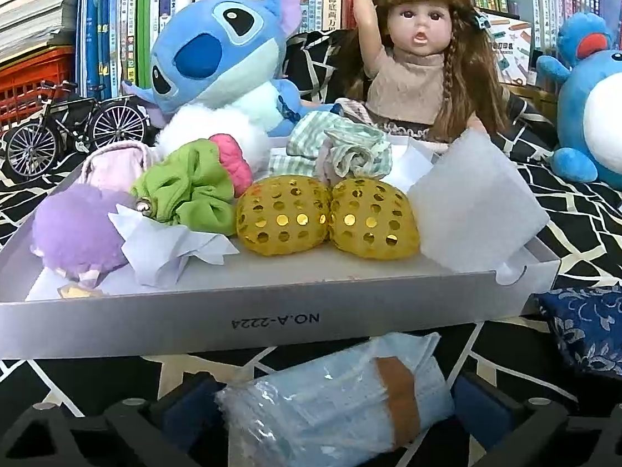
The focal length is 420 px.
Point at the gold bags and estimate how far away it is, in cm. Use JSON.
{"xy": [328, 214], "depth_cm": 23.8}
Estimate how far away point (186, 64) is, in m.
0.330
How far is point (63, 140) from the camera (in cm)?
39.1
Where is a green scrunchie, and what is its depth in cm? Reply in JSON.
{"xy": [186, 196], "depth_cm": 24.1}
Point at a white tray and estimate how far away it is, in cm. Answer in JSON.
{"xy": [253, 318], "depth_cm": 17.1}
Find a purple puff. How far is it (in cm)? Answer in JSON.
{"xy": [75, 234], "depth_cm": 20.2}
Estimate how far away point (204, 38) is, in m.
0.319
